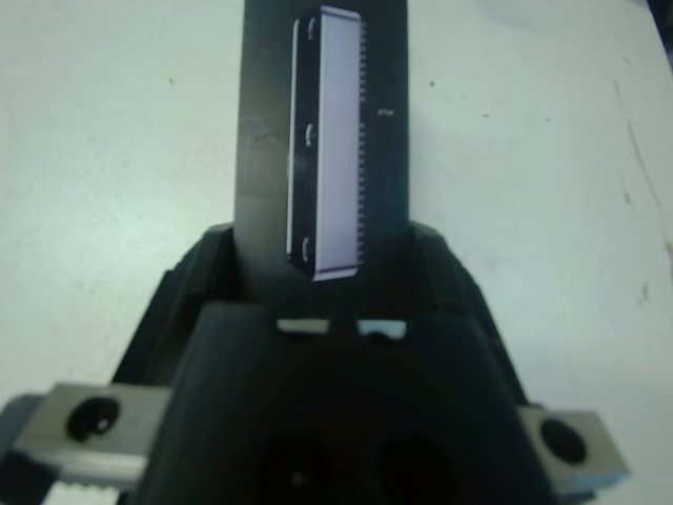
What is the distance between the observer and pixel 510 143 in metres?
0.157

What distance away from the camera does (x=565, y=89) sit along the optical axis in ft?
0.561

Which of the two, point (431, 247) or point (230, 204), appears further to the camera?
point (230, 204)

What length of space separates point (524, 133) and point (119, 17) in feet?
0.684

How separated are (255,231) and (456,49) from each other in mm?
157

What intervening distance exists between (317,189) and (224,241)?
0.033 m

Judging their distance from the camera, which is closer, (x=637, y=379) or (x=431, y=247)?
(x=431, y=247)

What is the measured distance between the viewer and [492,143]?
0.155m

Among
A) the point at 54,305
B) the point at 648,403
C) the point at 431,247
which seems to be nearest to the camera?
the point at 431,247

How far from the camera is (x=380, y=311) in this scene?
0.316 feet

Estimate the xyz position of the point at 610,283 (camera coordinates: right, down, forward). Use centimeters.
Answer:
(13.9, 1.4, 14.5)

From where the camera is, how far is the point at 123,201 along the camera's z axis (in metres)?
0.125

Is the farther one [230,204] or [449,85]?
[449,85]

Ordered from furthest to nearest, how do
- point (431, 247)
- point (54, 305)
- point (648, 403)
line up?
point (648, 403) > point (54, 305) > point (431, 247)

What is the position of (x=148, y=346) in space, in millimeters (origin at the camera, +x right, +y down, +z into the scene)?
(-36, 20, 66)

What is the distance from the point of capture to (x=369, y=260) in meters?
0.098

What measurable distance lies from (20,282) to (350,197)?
12.5 cm

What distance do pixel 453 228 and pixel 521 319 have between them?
4.8 centimetres

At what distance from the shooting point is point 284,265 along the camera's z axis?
9.7cm

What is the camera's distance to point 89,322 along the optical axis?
0.113 meters

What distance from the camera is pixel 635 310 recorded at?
14.4cm

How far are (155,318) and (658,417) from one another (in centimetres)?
21.1

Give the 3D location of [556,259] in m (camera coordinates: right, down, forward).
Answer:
(0.112, 0.002, 0.144)
